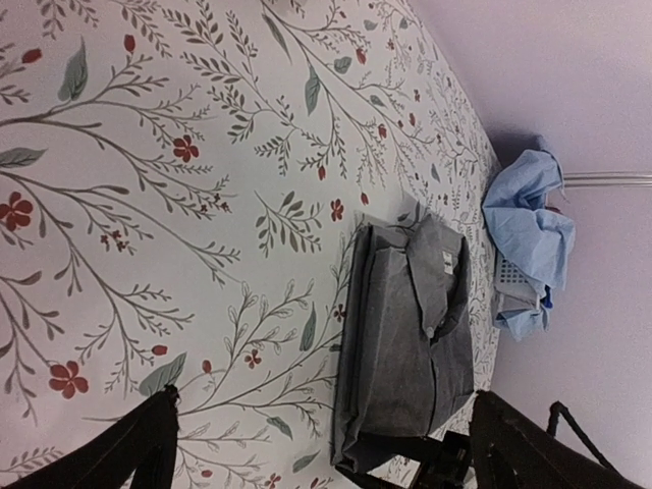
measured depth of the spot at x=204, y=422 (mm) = 172
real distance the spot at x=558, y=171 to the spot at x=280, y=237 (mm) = 670
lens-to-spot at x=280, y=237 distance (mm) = 218
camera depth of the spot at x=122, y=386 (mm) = 138
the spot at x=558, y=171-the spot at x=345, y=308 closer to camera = spot at x=345, y=308
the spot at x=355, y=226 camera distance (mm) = 279
